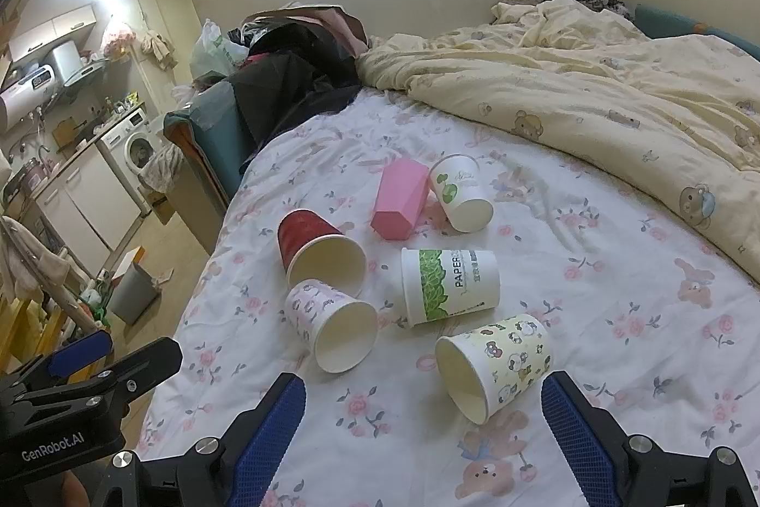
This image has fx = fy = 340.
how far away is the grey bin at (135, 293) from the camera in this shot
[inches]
Roughly 44.5 in.
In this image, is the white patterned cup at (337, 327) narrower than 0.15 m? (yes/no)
Yes
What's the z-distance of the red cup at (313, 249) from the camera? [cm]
Looks like 30.2 cm.
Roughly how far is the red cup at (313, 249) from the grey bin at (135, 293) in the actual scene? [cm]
Just about 148.3 cm.
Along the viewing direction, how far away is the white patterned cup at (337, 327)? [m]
That's 0.276 m.
